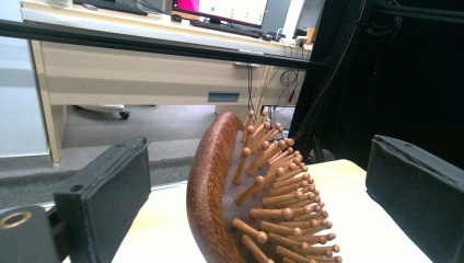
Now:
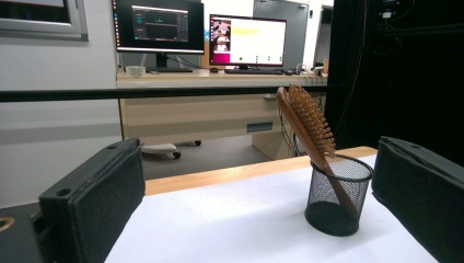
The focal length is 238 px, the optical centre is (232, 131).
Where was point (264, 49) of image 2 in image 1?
[243, 2]
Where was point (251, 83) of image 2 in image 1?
[219, 43]
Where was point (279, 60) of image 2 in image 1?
[258, 20]
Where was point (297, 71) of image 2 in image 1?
[276, 37]
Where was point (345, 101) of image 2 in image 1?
[324, 83]
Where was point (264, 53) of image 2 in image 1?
[242, 6]
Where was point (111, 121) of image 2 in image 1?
[16, 66]
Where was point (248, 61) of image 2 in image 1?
[222, 15]
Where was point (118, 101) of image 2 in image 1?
[28, 41]
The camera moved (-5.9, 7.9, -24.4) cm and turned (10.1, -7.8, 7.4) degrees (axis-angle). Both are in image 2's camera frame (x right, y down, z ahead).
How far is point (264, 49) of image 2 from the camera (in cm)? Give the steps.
In image 1: (243, 2)
Lens distortion: small
With the camera's turn undone = (243, 2) rotated by (-10.1, 7.8, -7.4) degrees = (261, 49)
Parallax in x = 261 - 264 = -3 px, too small to triangulate
Depth by eye ≈ 186.6 cm
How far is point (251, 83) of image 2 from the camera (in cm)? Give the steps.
In image 1: (219, 43)
Lens distortion: small
With the camera's turn undone = (219, 43) rotated by (-10.1, 7.8, -7.4) degrees = (243, 88)
Parallax in x = 243 - 251 = -8 px, too small to triangulate
Depth by eye ≈ 155.2 cm
